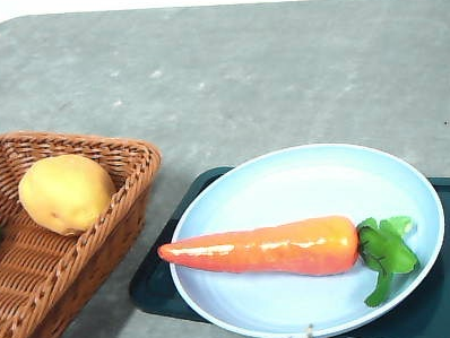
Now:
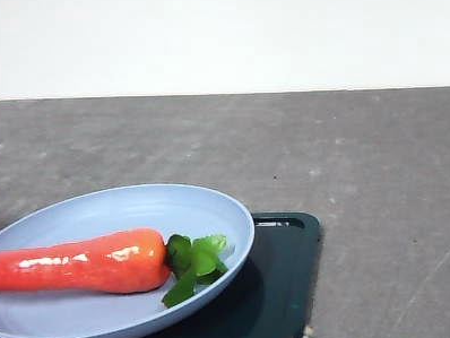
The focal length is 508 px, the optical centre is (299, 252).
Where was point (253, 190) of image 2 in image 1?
[424, 141]
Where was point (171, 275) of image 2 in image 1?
[359, 258]
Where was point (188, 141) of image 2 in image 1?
[343, 69]
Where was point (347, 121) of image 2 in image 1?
out of view
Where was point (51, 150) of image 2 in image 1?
[208, 81]
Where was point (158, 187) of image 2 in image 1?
[333, 149]
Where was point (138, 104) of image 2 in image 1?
[282, 13]
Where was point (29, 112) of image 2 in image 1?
[176, 26]
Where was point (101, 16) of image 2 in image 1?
out of view
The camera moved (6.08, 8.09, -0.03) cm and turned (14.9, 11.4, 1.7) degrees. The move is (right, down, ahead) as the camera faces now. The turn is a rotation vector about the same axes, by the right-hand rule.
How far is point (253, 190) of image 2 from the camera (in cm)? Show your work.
In image 1: (424, 141)
Lens distortion: small
With the camera's turn undone = (424, 141) rotated by (-14.9, -11.4, -1.7) degrees = (317, 274)
Disparity in y = 274 - 190 = 84 px
Pixels from centre = 274 - 252 = 22 px
Depth = (focal length * move down - pixels from centre * move ahead) / disparity = (508 * 8.09 - 22 * (-0.03)) / 84 = (4109.72 - (-0.66)) / 84 = 4110.38 / 84 = 48.9 cm
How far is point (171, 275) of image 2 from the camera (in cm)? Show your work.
In image 1: (359, 258)
Lens distortion: small
With the camera's turn undone = (359, 258) rotated by (-14.9, -11.4, -1.7) degrees = (260, 393)
Disparity in y = 393 - 275 = 118 px
Pixels from centre = 393 - 252 = 141 px
Depth = (focal length * move down - pixels from centre * move ahead) / disparity = (508 * 8.09 - 141 * (-0.03)) / 118 = (4109.72 - (-4.23)) / 118 = 4113.95 / 118 = 34.9 cm
